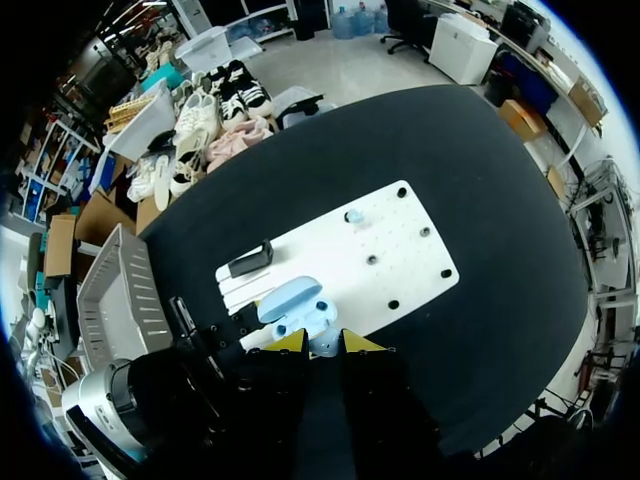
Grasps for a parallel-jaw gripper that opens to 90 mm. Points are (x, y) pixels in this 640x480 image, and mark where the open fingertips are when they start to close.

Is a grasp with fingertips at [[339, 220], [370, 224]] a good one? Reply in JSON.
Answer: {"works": true}

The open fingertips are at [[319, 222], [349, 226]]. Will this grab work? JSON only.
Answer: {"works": false, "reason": "finger_hits_object"}

